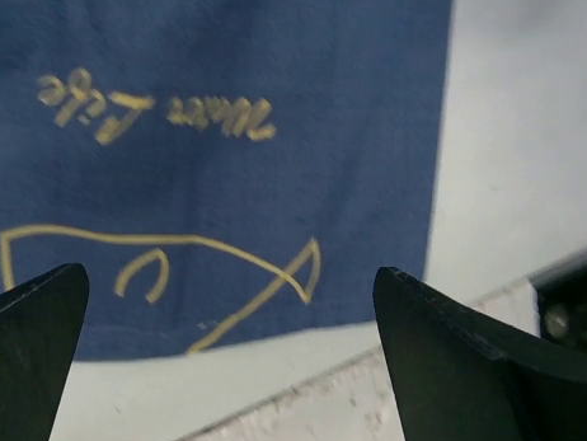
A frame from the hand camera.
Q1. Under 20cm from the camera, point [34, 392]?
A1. yep

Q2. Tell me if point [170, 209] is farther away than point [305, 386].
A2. nope

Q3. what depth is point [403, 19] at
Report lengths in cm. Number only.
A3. 34

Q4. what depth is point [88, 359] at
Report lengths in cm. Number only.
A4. 30

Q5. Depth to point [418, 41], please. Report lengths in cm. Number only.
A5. 35

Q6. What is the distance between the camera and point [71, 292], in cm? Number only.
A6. 13

